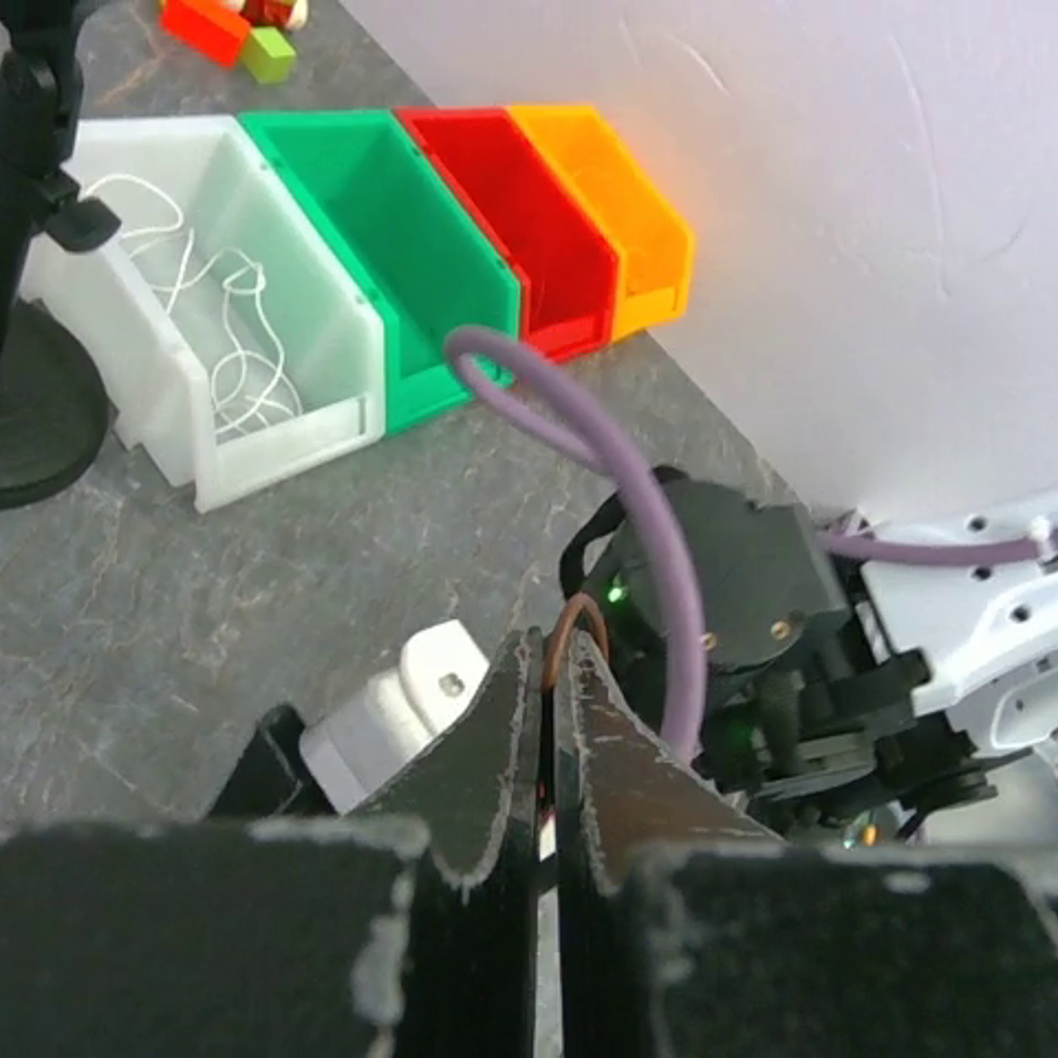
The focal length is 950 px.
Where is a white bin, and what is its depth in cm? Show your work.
Location: (245, 446)
Edge pixels: (101, 374), (310, 222)
Apparent span = sqrt((310 - 101)^2 + (374 - 222)^2) = 258 px
Actual span ≈ 13.0 cm
Depth = focal length * actual span / apparent span = 950 * 13.0 / 258 = 47.9 cm
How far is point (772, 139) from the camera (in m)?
0.74
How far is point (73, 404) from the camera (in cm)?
43.5
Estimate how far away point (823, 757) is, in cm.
32.4
